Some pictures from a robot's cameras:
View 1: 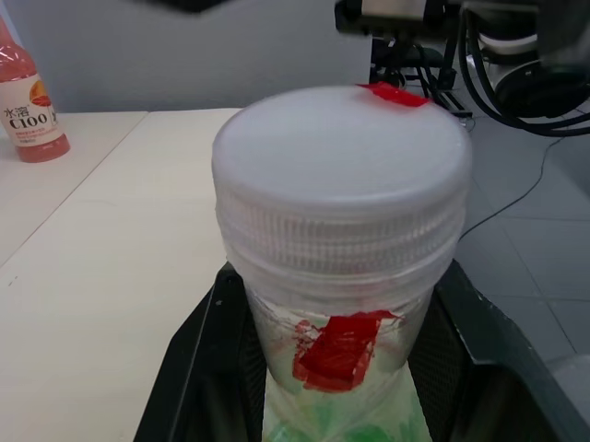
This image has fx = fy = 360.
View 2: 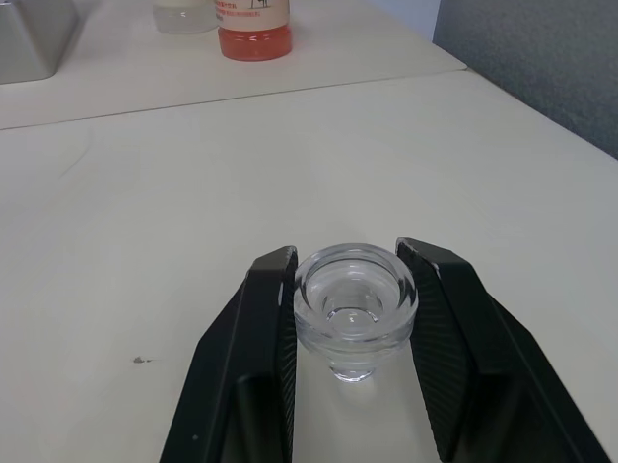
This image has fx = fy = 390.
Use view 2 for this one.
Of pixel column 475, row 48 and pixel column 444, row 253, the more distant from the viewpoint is pixel column 475, row 48.
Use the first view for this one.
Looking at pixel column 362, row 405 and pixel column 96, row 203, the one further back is pixel column 96, row 203.
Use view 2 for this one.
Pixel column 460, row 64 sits 32.3 centimetres from the camera.
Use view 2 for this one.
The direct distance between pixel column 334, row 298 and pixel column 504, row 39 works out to 35.0 centimetres.
